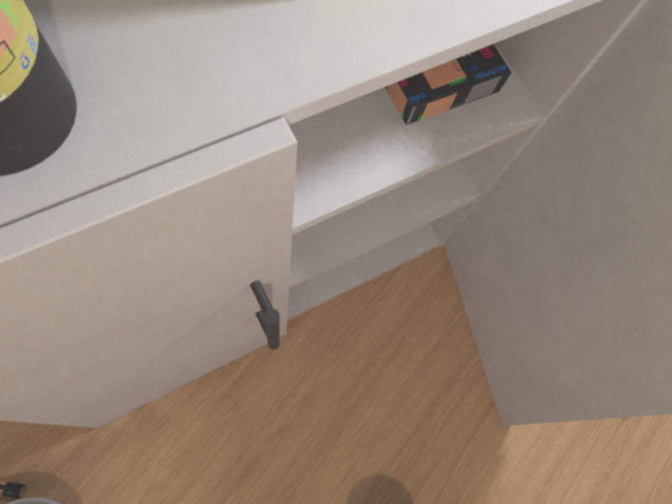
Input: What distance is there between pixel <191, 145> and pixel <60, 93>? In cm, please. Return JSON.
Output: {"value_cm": 5.3}
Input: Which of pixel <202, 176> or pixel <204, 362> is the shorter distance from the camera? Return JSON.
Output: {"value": "pixel <202, 176>"}
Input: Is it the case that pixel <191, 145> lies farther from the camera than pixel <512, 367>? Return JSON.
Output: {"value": false}
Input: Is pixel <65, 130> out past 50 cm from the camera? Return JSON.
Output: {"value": false}
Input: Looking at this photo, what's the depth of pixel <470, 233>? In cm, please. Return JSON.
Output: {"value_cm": 63.4}
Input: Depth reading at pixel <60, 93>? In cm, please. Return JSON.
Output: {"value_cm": 21.6}
